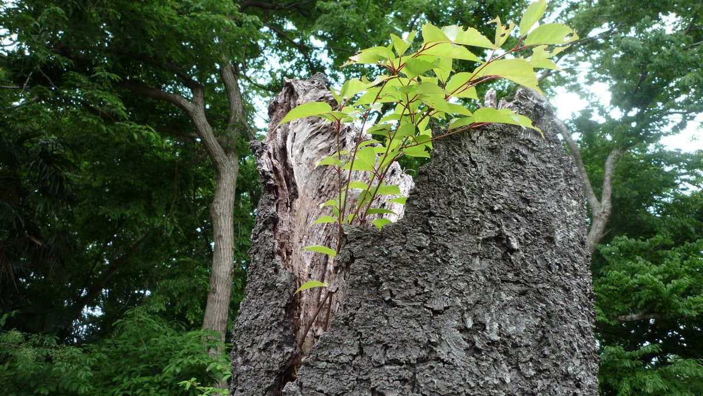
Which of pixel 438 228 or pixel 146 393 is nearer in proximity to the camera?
pixel 438 228

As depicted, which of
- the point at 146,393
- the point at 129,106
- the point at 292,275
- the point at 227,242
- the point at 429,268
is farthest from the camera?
the point at 129,106

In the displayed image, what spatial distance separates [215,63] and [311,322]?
7.76 metres

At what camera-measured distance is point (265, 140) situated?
1485 millimetres

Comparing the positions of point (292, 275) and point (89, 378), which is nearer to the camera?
point (292, 275)

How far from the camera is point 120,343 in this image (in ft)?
20.3

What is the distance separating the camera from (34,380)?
5500mm

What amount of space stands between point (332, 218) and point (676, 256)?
795cm

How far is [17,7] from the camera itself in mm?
6387

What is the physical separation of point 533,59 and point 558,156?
28cm

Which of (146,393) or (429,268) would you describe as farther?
(146,393)

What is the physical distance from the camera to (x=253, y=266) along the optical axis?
3.76 ft

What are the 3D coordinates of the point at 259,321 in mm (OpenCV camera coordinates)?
(-205, 274, 1020)

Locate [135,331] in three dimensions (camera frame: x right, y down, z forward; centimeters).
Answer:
(-291, 179, 614)

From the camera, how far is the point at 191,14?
21.5 ft

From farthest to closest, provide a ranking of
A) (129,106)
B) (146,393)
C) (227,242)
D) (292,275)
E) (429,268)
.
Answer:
(129,106) > (227,242) > (146,393) > (292,275) > (429,268)

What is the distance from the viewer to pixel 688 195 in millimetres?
9211

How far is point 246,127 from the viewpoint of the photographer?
8289mm

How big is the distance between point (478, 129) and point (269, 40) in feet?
25.0

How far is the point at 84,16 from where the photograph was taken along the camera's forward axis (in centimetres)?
651

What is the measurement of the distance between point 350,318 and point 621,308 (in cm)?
757

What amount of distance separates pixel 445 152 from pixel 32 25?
7.12m

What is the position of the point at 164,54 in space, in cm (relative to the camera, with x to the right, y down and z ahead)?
(-301, -231, 739)
